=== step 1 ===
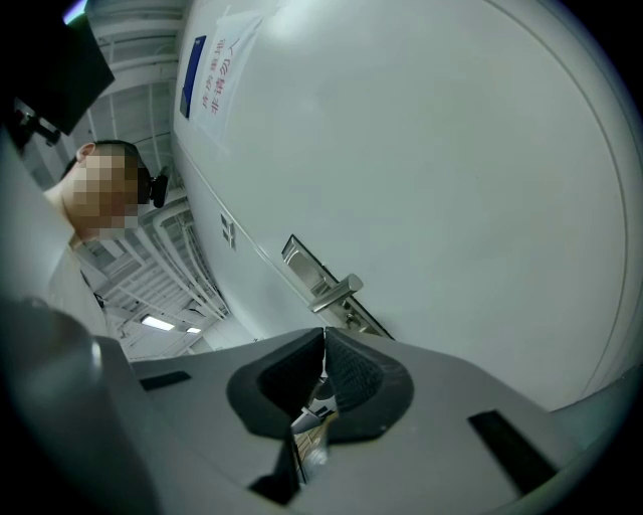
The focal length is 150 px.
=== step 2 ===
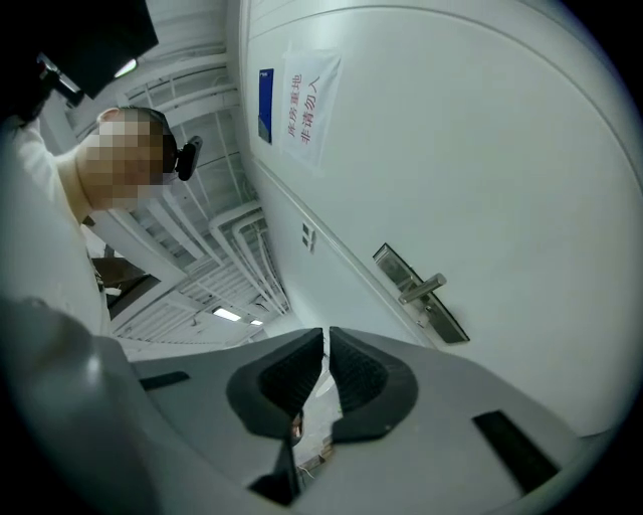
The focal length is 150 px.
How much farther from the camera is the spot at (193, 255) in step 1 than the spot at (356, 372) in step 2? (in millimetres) 1165 millimetres.
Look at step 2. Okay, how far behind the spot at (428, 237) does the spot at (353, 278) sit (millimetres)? 336 millimetres.
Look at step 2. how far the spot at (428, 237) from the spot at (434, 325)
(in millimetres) 288 millimetres.
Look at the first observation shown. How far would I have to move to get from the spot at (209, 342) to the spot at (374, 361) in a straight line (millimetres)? 3701 millimetres.
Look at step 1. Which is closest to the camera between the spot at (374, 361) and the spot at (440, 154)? The spot at (374, 361).
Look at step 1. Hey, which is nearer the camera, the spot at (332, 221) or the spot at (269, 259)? The spot at (332, 221).
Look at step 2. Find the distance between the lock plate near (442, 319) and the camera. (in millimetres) 364 millimetres.
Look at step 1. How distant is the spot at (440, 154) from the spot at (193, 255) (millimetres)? 1818 millimetres.
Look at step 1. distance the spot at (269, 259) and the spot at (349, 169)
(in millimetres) 300 millimetres.
